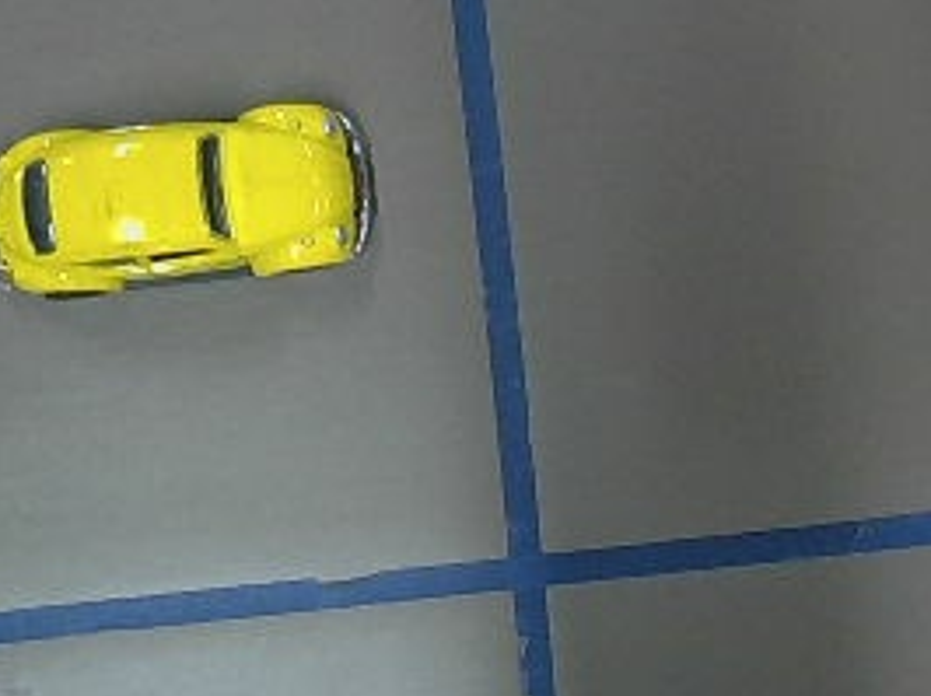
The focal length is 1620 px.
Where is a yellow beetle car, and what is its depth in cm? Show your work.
Position in the image: (96, 211)
Endpoints: (166, 123), (184, 279)
Size in pixels = sqrt((184 - 166)^2 + (279 - 123)^2) = 157 px
Actual size ≈ 4.4 cm
Depth = focal length * actual size / size in pixels = 1620 * 4.4 / 157 = 45.4 cm
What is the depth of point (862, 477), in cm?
49.0
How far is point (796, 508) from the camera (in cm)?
49.0
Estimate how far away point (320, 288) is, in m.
0.487
